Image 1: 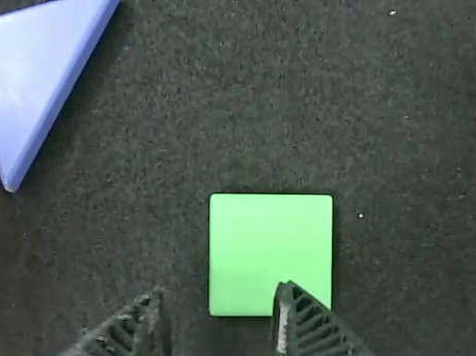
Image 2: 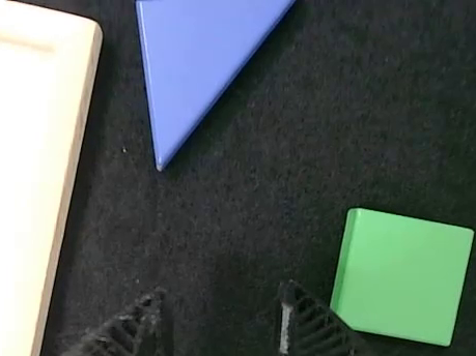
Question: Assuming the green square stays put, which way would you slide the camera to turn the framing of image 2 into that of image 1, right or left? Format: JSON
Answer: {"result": "right"}

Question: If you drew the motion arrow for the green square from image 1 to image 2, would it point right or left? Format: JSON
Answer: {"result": "right"}

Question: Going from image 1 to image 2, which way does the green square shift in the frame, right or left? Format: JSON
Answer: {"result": "right"}

